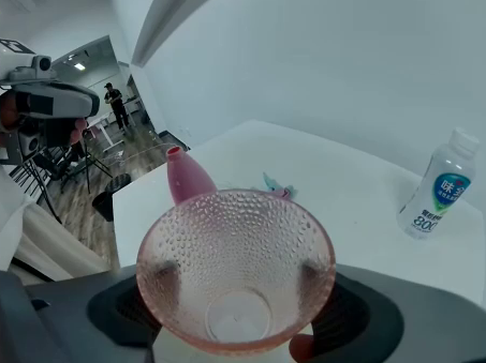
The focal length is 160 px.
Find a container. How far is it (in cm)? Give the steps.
Location: (185, 176)
Endpoints: (168, 178), (201, 166)
Size in the image = sqrt((201 - 168)**2 + (178 - 166)**2) = 35 px
Real size ~ 5.8 cm
Depth = focal length * real size / size in the image = 160 * 5.8 / 35 = 26.5 cm
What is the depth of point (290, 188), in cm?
32.6
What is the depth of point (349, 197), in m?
0.284
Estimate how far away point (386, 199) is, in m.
0.256
